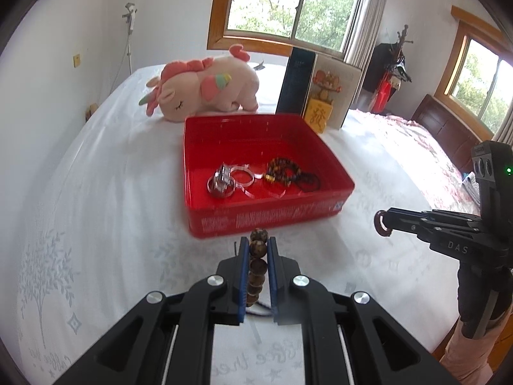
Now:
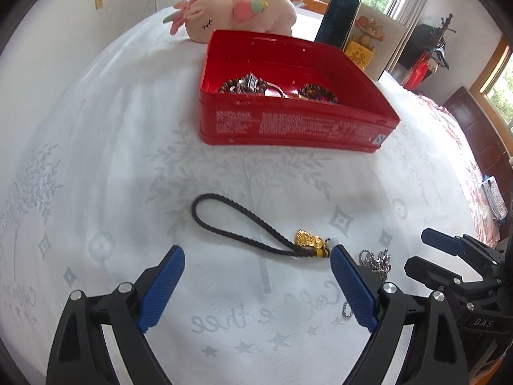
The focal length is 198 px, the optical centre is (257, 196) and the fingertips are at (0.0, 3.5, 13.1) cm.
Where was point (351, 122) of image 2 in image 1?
[310, 203]
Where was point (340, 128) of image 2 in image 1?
[301, 209]
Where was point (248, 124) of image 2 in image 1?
[226, 224]
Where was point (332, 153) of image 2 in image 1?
[298, 227]
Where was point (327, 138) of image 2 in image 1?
[292, 218]
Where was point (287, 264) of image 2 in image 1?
[271, 322]
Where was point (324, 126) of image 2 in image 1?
[287, 211]
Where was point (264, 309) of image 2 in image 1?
[259, 354]
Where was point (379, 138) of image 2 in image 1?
[338, 204]
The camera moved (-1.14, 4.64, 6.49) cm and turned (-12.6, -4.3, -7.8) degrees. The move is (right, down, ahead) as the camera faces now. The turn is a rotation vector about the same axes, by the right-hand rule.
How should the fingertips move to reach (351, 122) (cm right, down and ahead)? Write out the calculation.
Match in image 1: (310, 203)
Lens distortion: too large to triangulate
Depth by eye ≈ 19.5 cm
Right of the camera ≈ 10.7 cm
Down from the camera ≈ -8.4 cm
From the fingertips = (right, down, depth) - fingertips = (10.7, -8.4, 19.5) - (0.0, 3.5, 13.1) = (10.7, -11.9, 6.4) cm
Between the fingers? no
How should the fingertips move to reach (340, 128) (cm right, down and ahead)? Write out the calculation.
Match in image 1: (301, 209)
Lens distortion: too large to triangulate
Depth by eye ≈ 20.3 cm
Right of the camera ≈ 9.5 cm
Down from the camera ≈ -7.8 cm
From the fingertips = (right, down, depth) - fingertips = (9.5, -7.8, 20.3) - (0.0, 3.5, 13.1) = (9.5, -11.3, 7.2) cm
Between the fingers? no
